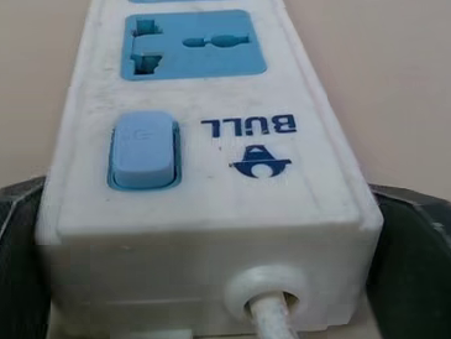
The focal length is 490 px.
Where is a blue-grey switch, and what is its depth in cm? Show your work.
Pixel: (142, 140)
Opposite edges: (111, 150), (174, 150)
Apparent span = 174 − 111 = 63 px
Real span ≈ 1.1 cm
Depth = focal length × real span / apparent span = 490 × 1.1 / 63 = 8.6 cm
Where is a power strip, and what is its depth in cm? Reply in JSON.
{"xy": [206, 188], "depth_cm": 8.0}
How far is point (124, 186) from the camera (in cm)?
8.0
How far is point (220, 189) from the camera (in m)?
0.079
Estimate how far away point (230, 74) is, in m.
0.105
